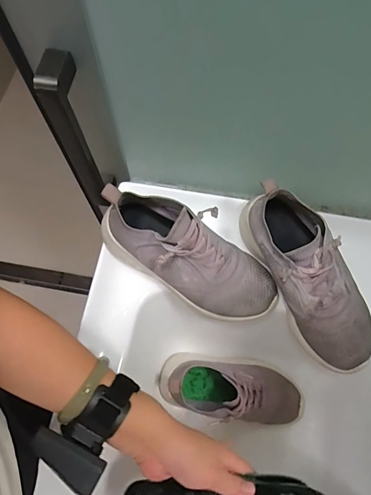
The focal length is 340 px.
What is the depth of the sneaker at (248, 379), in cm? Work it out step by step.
Opposite edges: (158, 381), (302, 400)
Actual size across the line of sight ≈ 20.2 cm
Size in the image = sqrt((302 - 158)^2 + (400 - 381)^2) = 145 px
Distance = focal length * actual size / size in the image = 340 * 20.2 / 145 = 47.4 cm
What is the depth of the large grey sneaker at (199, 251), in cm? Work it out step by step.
Opposite edges: (101, 193), (275, 302)
Actual size across the line of sight ≈ 24.0 cm
Size in the image = sqrt((275 - 101)^2 + (302 - 193)^2) = 205 px
Distance = focal length * actual size / size in the image = 340 * 24.0 / 205 = 39.8 cm
